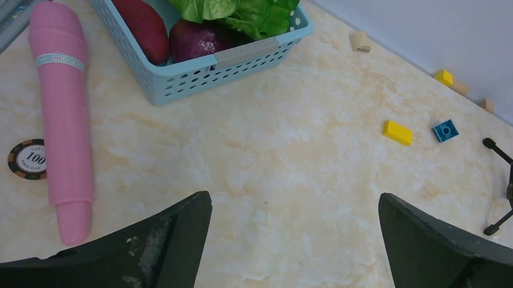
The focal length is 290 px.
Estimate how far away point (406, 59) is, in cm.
58.8
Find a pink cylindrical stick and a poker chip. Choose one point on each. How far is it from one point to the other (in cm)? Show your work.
Pink cylindrical stick: pixel (64, 115), depth ≈ 26.3 cm
Poker chip: pixel (28, 159), depth ≈ 26.7 cm
Offset across the image ≈ 5.4 cm
Depth offset = 26.7 − 26.3 = 0.4 cm
Straight-line distance = √(offset across the image² + depth offset²) = √(5.4² + 0.4²) = 5.4 cm
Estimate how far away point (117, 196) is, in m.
0.29
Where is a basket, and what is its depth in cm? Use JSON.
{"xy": [203, 71], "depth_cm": 30.9}
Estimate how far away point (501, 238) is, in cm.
50.5
